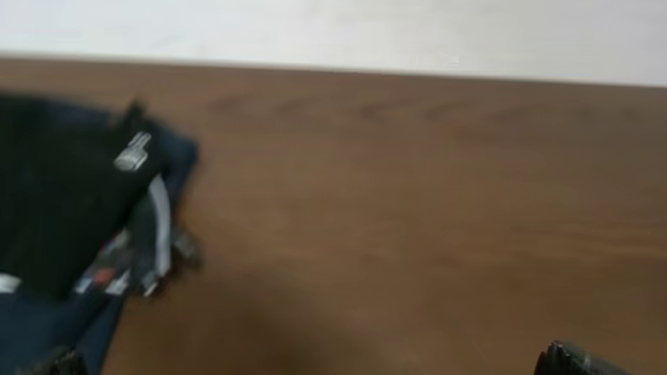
* **shallower of the spot at <172, 119> and the spot at <261, 255>:** the spot at <261, 255>
* **shallower of the spot at <480, 318> and the spot at <465, 50>:** the spot at <480, 318>
* **shallower of the spot at <502, 123> and the spot at <619, 292>:** the spot at <619, 292>
* **camera depth of the spot at <395, 315>:** 446 millimeters
